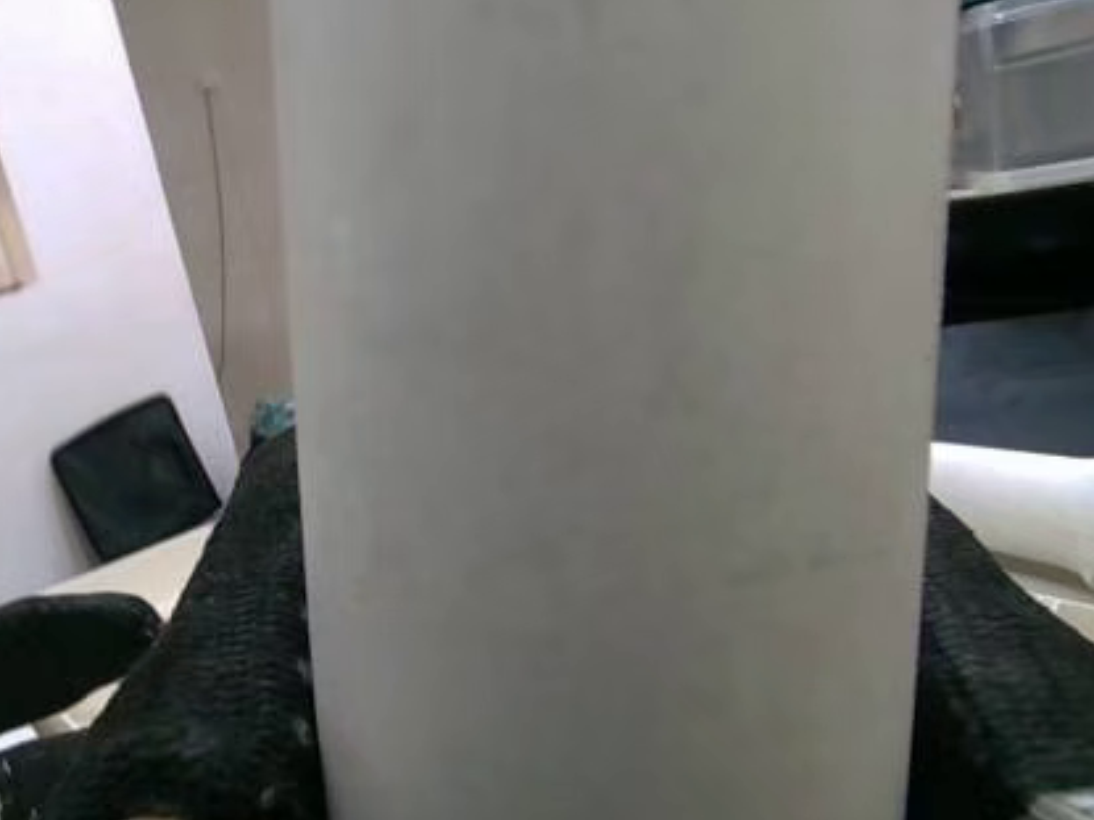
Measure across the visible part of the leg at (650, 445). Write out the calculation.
True size ≈ 3.4 cm
Edge pixels: (301, 445), (929, 445)
Size in the image = 929 - 301 = 628 px
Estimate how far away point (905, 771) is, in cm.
6.1
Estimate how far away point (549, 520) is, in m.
0.05
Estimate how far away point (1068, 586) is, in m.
0.37
